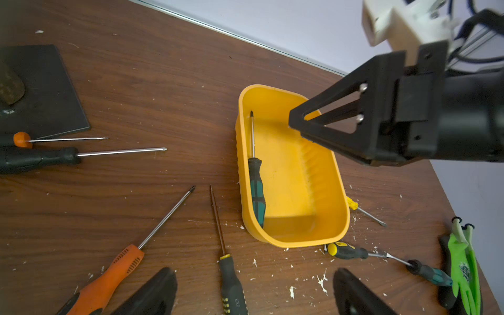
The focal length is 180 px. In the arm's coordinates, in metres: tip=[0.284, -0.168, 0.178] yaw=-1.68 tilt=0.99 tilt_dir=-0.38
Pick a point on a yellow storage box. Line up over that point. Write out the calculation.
Yellow storage box: pixel (307, 218)
Going straight down, the gripper lands at: (204, 266)
Offset right in the image ≈ 0.169 m
Offset up in the image ≈ 0.070 m
Image right, in the arm's axes = (cos(yaw), sin(yaw)) = (cos(-1.68), sin(-1.68)) = (-0.109, -0.994)
Image up, in the arm's axes = (-sin(yaw), cos(yaw)) = (0.994, -0.109)
Move = offset right · image right + offset up · image up = 0.169 · (-0.109, -0.994) + 0.070 · (0.994, -0.109) = (0.051, -0.176) m
New position = tip + move = (0.284, -0.168) + (0.051, -0.176) = (0.335, -0.344) m
Distance to move = √(0.051² + (-0.176)²) = 0.183 m
Lined up to begin with (within 0.02 m)? 0.183 ≥ 0.02, so no
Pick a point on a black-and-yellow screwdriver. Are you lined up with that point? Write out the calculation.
Black-and-yellow screwdriver: pixel (233, 295)
Going straight down, the gripper lands at: (204, 266)
Offset right in the image ≈ 0.034 m
Offset up in the image ≈ -0.029 m
Image right, in the arm's axes = (cos(yaw), sin(yaw)) = (cos(-1.68), sin(-1.68)) = (-0.109, -0.994)
Image up, in the arm's axes = (-sin(yaw), cos(yaw)) = (0.994, -0.109)
Move = offset right · image right + offset up · image up = 0.034 · (-0.109, -0.994) + (-0.029) · (0.994, -0.109) = (-0.033, -0.031) m
New position = tip + move = (0.284, -0.168) + (-0.033, -0.031) = (0.251, -0.199) m
Distance to move = √((-0.033)² + (-0.031)²) = 0.045 m
Lined up (within 0.02 m)? 0.045 ≥ 0.02, so no
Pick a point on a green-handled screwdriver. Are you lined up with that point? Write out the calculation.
Green-handled screwdriver: pixel (254, 162)
Going straight down, the gripper lands at: (204, 266)
Offset right in the image ≈ 0.058 m
Offset up in the image ≈ 0.139 m
Image right, in the arm's axes = (cos(yaw), sin(yaw)) = (cos(-1.68), sin(-1.68)) = (-0.109, -0.994)
Image up, in the arm's axes = (-sin(yaw), cos(yaw)) = (0.994, -0.109)
Move = offset right · image right + offset up · image up = 0.058 · (-0.109, -0.994) + 0.139 · (0.994, -0.109) = (0.132, -0.073) m
New position = tip + move = (0.284, -0.168) + (0.132, -0.073) = (0.416, -0.241) m
Distance to move = √(0.132² + (-0.073)²) = 0.151 m
Lined up (within 0.02 m)? 0.151 ≥ 0.02, so no
